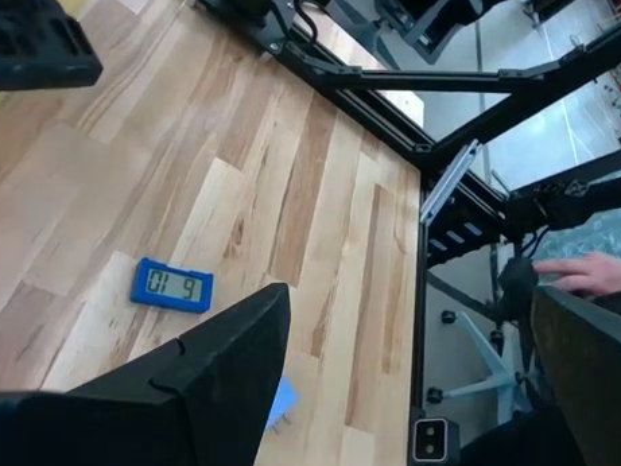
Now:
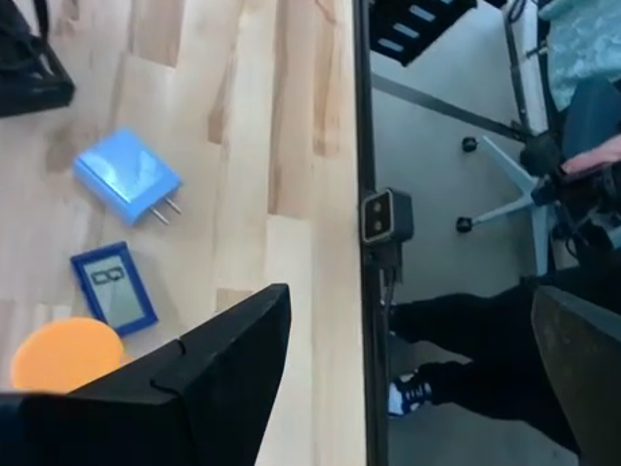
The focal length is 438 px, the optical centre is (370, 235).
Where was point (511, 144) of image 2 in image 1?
[485, 324]
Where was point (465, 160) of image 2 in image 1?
[443, 330]
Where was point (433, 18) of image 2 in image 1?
[462, 241]
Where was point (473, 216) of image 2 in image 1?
[444, 389]
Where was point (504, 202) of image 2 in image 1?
[474, 381]
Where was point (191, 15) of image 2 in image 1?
[312, 244]
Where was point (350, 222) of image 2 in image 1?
[402, 437]
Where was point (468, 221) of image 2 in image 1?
[438, 393]
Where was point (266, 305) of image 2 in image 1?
on the gripper
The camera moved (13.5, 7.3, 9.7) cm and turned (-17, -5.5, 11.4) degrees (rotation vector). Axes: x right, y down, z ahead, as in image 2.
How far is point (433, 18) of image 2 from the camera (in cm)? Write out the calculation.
In image 1: (462, 241)
Lens distortion: small
Corrected for the turn = (462, 241) rotated by (17, 5.5, -11.4) degrees = (498, 82)
Disparity in x = 498 - 433 = 65 px
Pixels from centre = 498 - 370 = 128 px
Depth = (focal length * move right - pixels from centre * move ahead) / disparity = (438 * 13.5 - 128 * 9.7) / 65 = (5913 - 1241.6) / 65 = 4671.4 / 65 = 71.9 cm
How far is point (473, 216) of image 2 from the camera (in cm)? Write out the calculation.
In image 1: (444, 389)
Lens distortion: small
Corrected for the turn = (444, 389) rotated by (17, 5.5, -11.4) degrees = (499, 235)
Disparity in x = 499 - 473 = 26 px
Pixels from centre = 499 - 370 = 129 px
Depth = (focal length * move right - pixels from centre * move ahead) / disparity = (438 * 13.5 - 129 * 9.7) / 26 = (5913 - 1251.3) / 26 = 4661.7 / 26 = 179.3 cm
